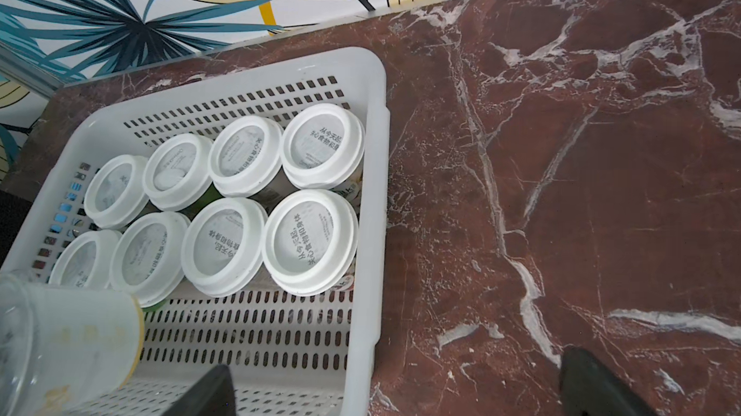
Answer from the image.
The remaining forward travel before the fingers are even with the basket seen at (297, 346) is 5.7 in.
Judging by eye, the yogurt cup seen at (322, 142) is 11.5 in from the camera.
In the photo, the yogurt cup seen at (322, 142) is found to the left of the gripper.
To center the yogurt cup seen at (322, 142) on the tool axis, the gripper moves 2.5 in left and 1.2 in down.
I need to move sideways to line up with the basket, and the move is 3.4 in left.
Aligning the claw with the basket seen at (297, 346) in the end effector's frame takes 3.4 in left and 7.1 in down.
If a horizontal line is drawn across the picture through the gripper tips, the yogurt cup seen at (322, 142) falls above it.
